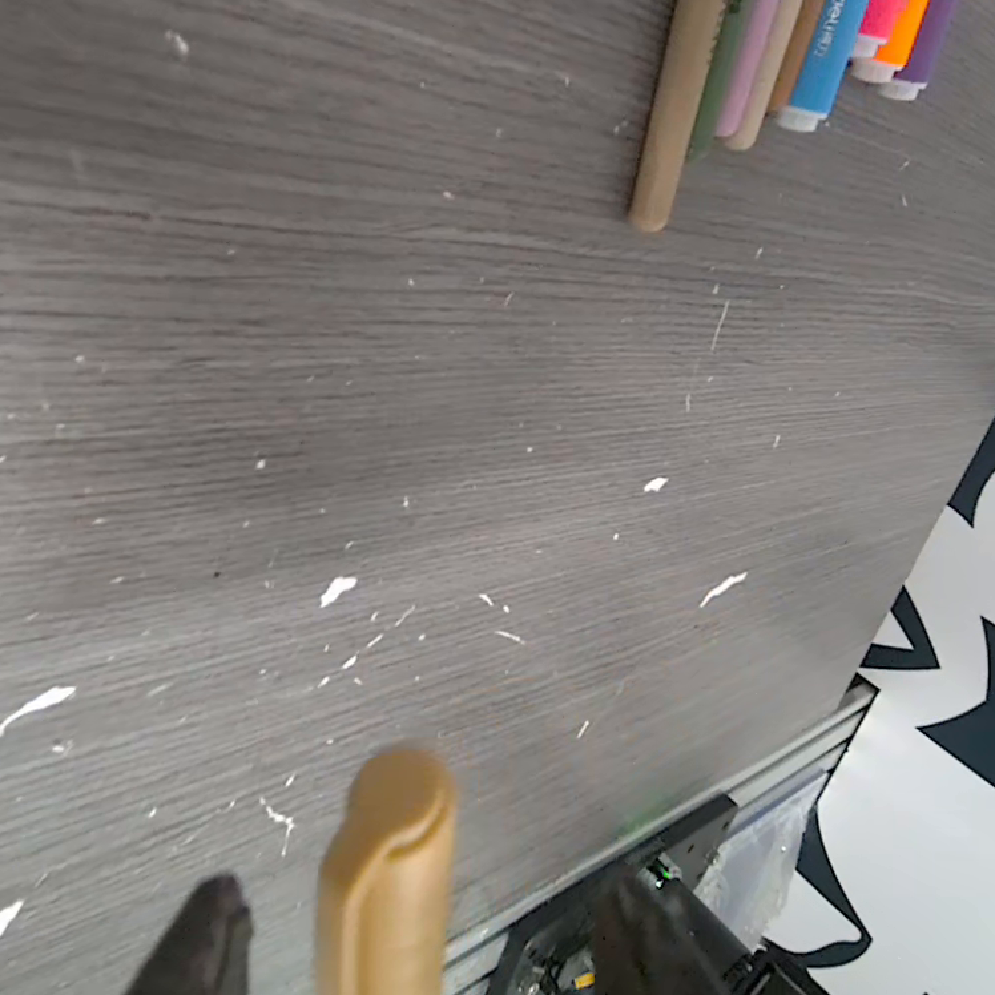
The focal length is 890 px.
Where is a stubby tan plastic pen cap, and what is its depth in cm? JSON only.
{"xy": [386, 873], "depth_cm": 9.4}
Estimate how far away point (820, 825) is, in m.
0.710
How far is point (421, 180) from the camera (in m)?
0.188
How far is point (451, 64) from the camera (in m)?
0.180
